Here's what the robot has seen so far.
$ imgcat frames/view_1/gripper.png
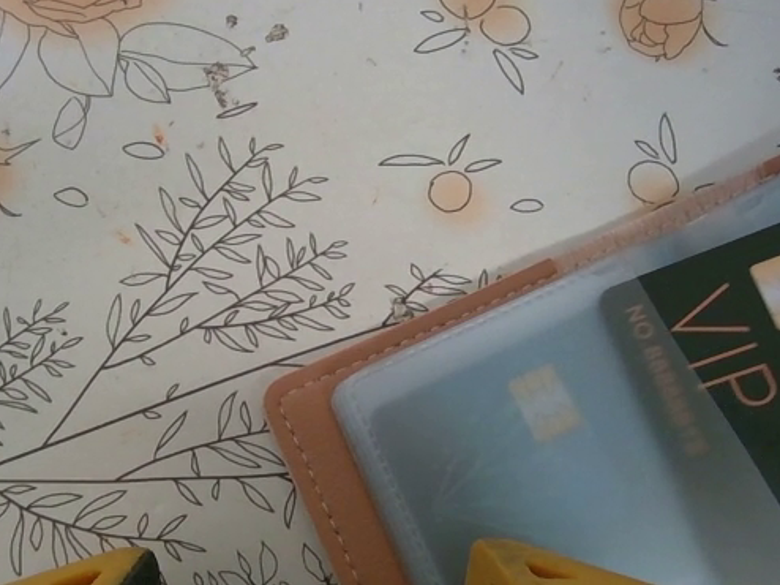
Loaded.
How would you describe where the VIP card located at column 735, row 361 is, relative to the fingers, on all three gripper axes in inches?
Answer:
Right 2.6 inches, up 1.1 inches and forward 0.7 inches
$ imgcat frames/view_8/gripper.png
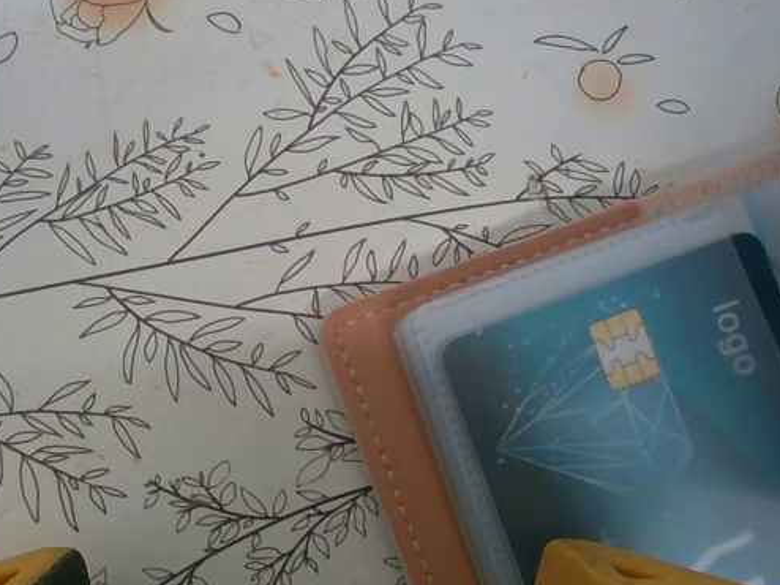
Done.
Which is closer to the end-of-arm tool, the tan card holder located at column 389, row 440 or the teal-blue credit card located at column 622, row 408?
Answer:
The tan card holder
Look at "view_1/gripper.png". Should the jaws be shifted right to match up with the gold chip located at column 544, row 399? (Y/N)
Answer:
Y
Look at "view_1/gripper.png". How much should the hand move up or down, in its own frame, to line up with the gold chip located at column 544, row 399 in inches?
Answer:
Up 0.8 inches
